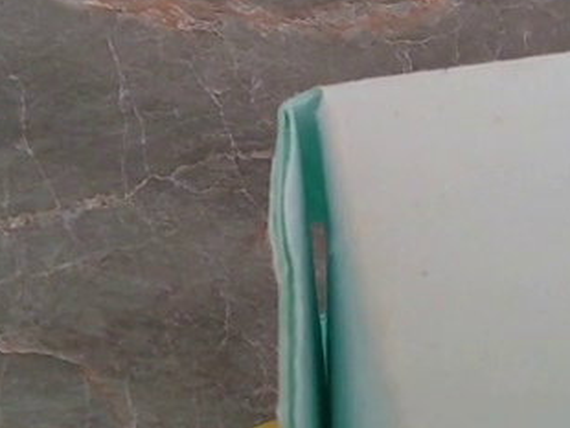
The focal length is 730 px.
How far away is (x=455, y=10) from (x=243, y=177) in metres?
0.076

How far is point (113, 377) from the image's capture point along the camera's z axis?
0.517ft

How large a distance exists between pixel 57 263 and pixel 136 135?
0.034 m

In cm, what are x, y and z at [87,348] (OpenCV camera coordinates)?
(-4.2, 2.9, 15.8)

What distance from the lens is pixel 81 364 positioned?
0.157 meters

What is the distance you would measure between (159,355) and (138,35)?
75 millimetres

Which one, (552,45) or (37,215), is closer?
(37,215)

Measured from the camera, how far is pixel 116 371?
0.518 ft

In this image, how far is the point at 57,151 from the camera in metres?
0.165

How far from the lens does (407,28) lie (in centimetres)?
18.9

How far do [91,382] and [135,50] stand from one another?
0.251ft

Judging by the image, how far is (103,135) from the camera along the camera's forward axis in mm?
167

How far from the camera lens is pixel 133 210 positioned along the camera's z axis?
0.165m

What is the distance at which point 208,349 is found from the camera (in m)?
0.162

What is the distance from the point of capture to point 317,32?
183mm

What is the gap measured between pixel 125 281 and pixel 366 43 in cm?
8.5

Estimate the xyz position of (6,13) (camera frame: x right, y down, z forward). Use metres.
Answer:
(-0.064, -0.046, 0.169)

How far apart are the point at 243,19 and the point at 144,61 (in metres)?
0.027

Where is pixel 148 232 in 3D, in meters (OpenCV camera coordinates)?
(-0.030, 0.004, 0.165)

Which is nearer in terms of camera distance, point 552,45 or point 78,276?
point 78,276
